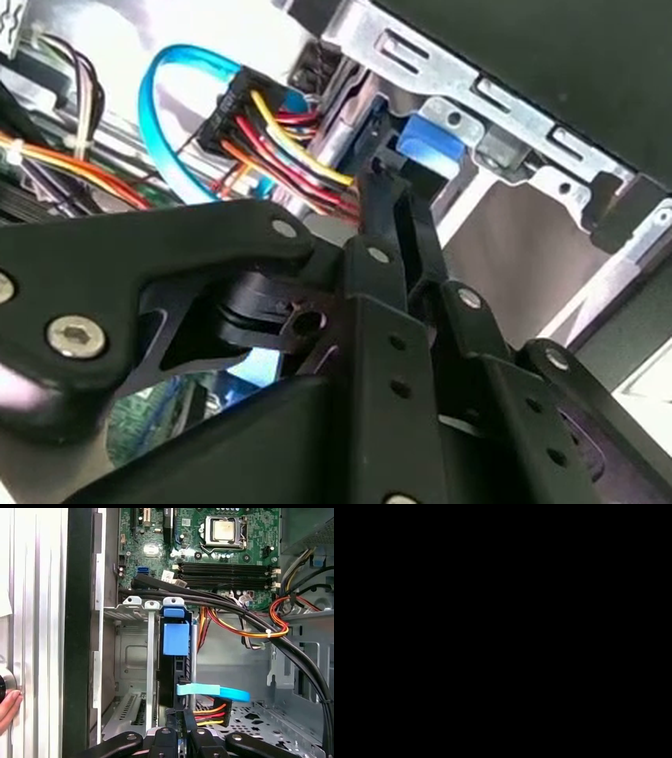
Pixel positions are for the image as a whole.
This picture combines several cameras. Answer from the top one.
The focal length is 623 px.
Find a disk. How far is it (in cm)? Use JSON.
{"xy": [423, 146], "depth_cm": 15.4}
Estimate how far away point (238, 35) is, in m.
0.297
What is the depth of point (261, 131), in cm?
16.2
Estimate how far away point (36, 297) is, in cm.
7.3
